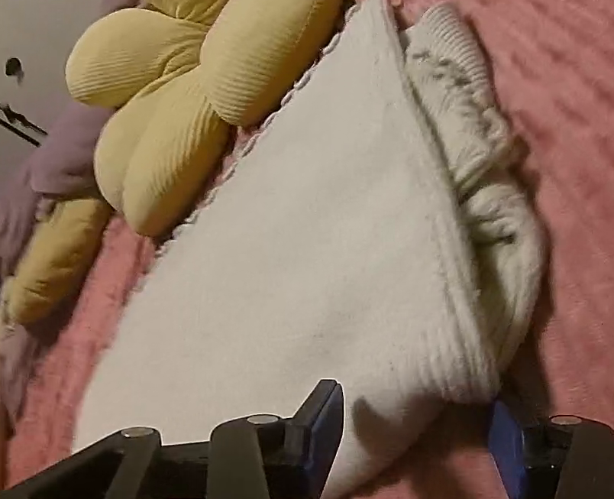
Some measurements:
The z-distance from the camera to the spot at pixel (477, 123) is 179mm.
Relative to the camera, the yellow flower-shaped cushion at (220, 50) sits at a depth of 459mm.
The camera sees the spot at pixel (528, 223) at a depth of 157mm.
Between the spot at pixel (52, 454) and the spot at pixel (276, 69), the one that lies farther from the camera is the spot at pixel (52, 454).
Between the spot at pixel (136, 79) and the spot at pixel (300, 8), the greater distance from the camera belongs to the spot at pixel (136, 79).
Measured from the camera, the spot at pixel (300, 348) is 186mm away.
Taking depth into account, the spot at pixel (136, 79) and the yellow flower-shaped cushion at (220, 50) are 245mm apart.
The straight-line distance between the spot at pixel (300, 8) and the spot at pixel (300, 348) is 298mm.
